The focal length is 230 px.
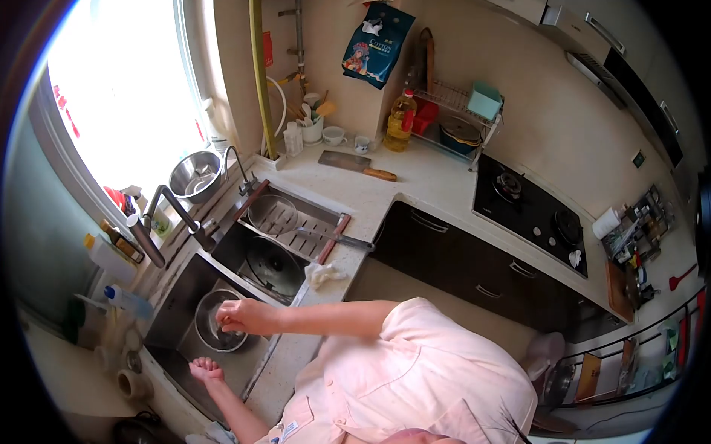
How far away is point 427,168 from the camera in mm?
940

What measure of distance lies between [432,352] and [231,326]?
32.5 centimetres

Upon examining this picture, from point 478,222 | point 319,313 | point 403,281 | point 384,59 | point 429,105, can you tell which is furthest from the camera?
point 403,281

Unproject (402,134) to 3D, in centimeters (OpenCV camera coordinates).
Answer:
(19.4, -36.5, 89.7)

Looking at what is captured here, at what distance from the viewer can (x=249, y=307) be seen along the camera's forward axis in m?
0.340

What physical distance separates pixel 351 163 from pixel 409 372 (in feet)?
2.798

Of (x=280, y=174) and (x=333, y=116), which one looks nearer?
(x=280, y=174)

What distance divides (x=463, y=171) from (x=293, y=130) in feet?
2.500

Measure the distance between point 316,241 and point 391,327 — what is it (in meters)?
0.519

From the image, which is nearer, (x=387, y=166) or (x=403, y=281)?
(x=387, y=166)

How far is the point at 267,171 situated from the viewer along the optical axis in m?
0.842

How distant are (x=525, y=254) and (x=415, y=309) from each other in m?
0.769

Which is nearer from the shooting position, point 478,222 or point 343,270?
point 343,270

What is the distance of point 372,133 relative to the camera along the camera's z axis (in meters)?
0.914

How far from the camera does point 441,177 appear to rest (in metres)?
0.922

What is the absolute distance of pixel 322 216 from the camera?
0.909 m

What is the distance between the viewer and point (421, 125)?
950 millimetres

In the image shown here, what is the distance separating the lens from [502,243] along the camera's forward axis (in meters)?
0.790

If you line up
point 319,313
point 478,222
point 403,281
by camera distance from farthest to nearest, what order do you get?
point 403,281
point 478,222
point 319,313

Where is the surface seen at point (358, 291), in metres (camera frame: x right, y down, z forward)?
(0.020, 0.429, 1.381)

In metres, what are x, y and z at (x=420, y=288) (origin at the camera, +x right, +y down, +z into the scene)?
(0.408, 0.422, 1.378)

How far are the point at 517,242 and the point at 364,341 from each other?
0.801 metres

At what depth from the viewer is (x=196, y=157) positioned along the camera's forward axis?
64.8 cm
